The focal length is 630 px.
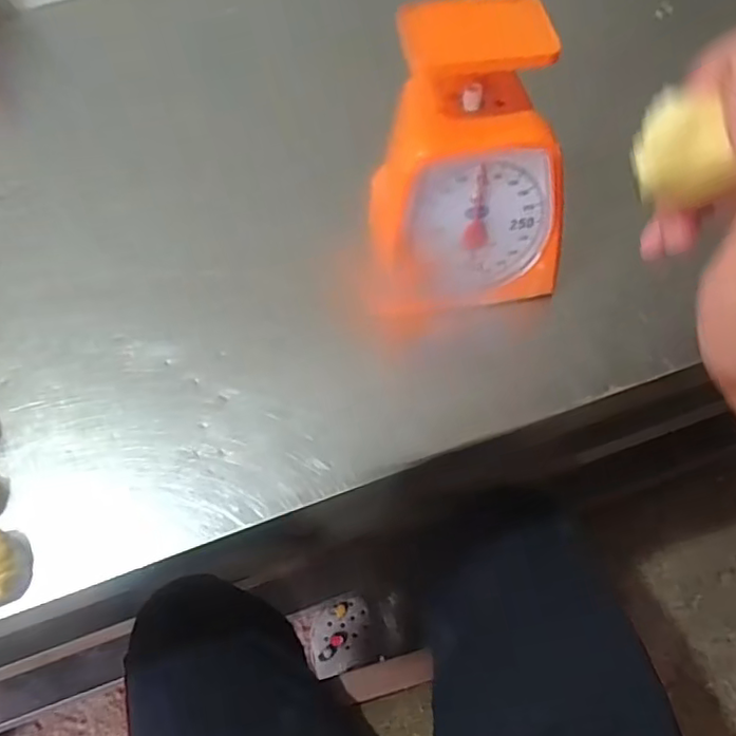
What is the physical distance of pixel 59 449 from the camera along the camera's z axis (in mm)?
406

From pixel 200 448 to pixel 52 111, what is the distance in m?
0.393

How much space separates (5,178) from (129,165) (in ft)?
0.347

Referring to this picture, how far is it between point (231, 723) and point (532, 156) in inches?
19.43

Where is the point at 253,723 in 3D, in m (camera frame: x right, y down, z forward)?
(-0.100, 0.310, 0.502)

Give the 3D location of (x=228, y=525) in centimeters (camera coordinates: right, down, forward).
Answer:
(-8.8, 10.0, 37.8)

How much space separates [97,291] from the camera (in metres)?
0.481

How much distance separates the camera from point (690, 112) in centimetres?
24.7

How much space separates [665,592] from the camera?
1094 millimetres

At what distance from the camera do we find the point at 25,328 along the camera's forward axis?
46.1 centimetres

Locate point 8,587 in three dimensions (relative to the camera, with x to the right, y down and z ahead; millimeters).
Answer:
(-214, 131, 349)

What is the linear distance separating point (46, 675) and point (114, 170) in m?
0.758

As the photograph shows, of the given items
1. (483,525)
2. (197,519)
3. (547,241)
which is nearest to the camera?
(197,519)

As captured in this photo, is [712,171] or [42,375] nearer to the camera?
[712,171]

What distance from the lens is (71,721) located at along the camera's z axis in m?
0.975

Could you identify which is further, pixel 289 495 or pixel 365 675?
pixel 365 675

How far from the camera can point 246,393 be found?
43.1 cm

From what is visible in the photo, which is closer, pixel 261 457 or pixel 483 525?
pixel 261 457

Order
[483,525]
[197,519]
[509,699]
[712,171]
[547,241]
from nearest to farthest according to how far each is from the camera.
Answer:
[712,171]
[197,519]
[547,241]
[509,699]
[483,525]

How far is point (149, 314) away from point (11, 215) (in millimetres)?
163

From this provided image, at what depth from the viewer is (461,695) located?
522 millimetres

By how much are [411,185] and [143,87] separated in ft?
1.166

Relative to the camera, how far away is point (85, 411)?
42.3 centimetres
